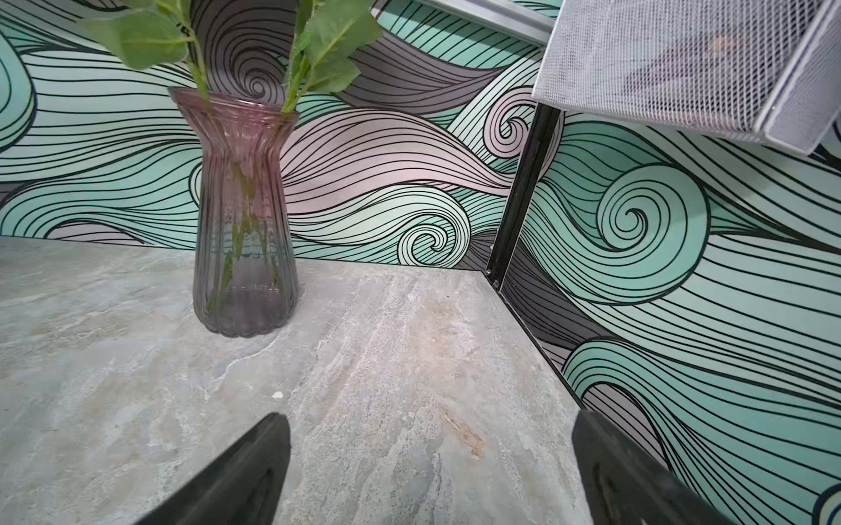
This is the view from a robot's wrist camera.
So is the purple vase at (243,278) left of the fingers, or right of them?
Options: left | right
left
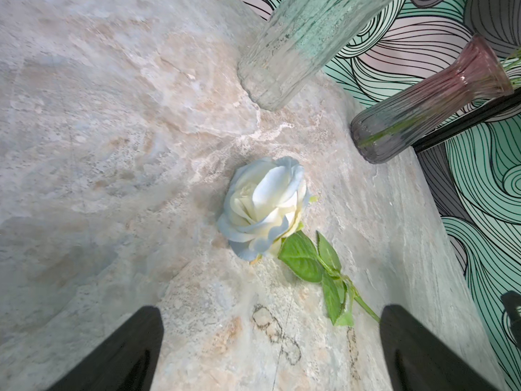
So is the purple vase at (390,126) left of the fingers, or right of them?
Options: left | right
right
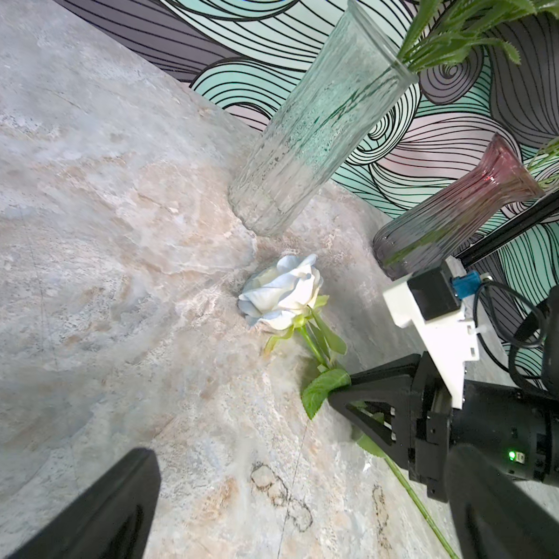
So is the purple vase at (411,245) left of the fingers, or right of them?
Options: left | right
right
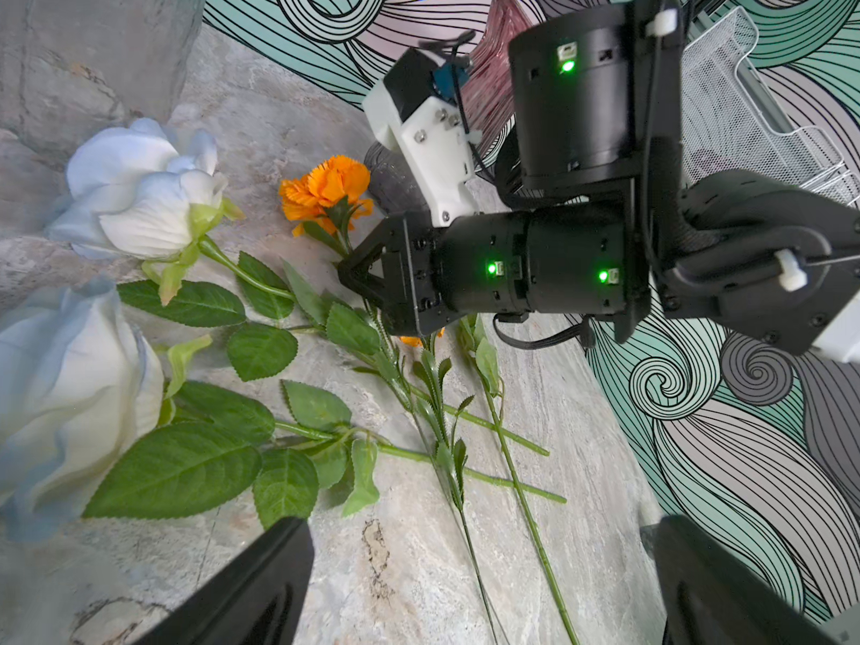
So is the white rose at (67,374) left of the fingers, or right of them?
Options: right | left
left
